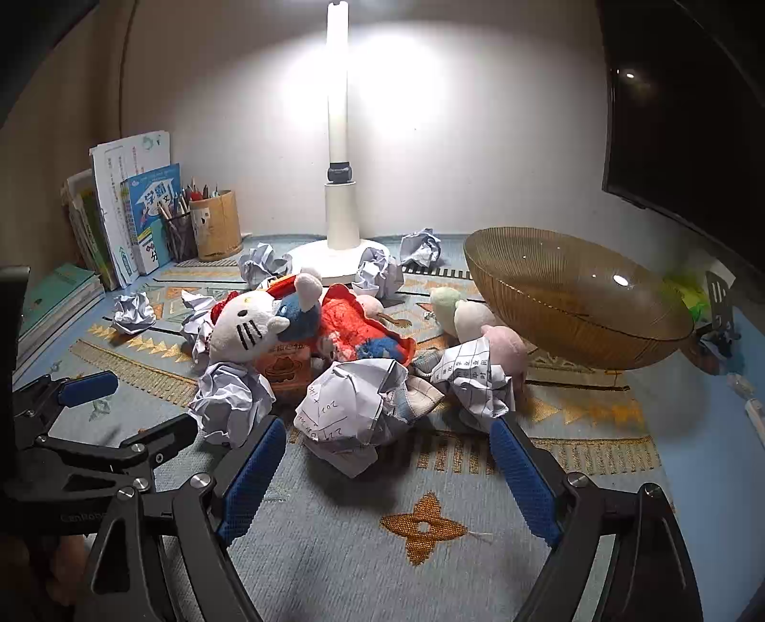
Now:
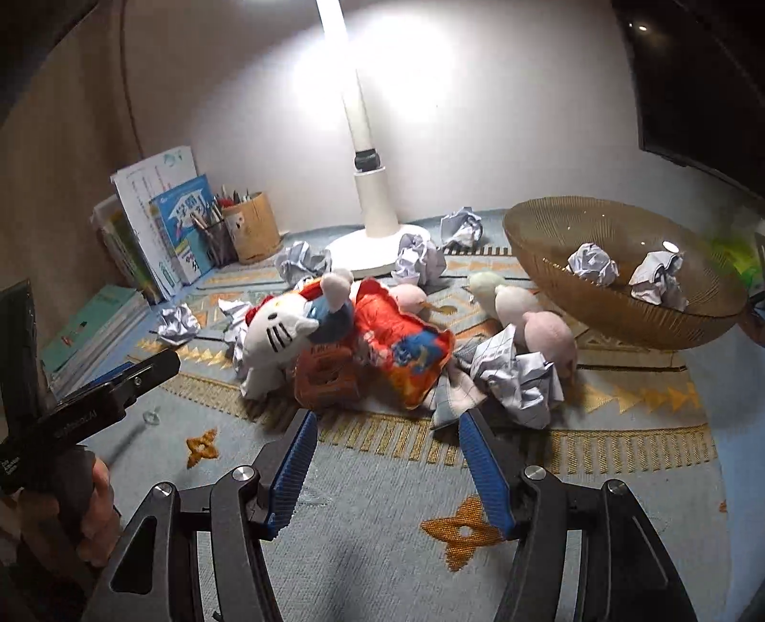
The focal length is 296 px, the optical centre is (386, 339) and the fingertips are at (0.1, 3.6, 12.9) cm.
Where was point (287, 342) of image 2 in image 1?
[257, 339]
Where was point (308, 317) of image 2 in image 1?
[278, 315]
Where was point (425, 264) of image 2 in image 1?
[384, 278]
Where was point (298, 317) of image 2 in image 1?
[269, 314]
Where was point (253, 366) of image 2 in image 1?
[219, 361]
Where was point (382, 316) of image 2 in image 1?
[348, 319]
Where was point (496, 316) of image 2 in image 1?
[452, 330]
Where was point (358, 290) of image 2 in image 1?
[326, 294]
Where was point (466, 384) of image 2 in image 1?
[425, 390]
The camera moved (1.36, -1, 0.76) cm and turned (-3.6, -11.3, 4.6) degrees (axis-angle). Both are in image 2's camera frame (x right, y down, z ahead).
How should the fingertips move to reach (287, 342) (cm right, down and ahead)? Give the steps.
In image 1: (257, 339)
Lens distortion: too large to triangulate
Depth ≈ 17.6 cm
Right of the camera ≈ -6.1 cm
Down from the camera ≈ 0.2 cm
From the fingertips = (right, down, depth) − fingertips = (-6.1, 0.2, 17.6) − (0.1, 3.6, 12.9) = (-6.2, -3.4, 4.7) cm
Between the fingers? no
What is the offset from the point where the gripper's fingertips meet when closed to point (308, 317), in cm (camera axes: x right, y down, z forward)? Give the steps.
In image 1: (278, 315)
Lens distortion: too large to triangulate
Depth ≈ 18.1 cm
Right of the camera = (x − centre x) × depth / focal length = (308 − 386) × 18.1 / 296 = -4.8 cm
Down from the camera = (y − centre y) × depth / focal length = (317 − 339) × 18.1 / 296 = -1.3 cm
From the fingertips = (right, down, depth) − fingertips = (-4.8, -1.3, 18.1) − (0.1, 3.6, 12.9) = (-4.9, -4.9, 5.2) cm
Between the fingers? no
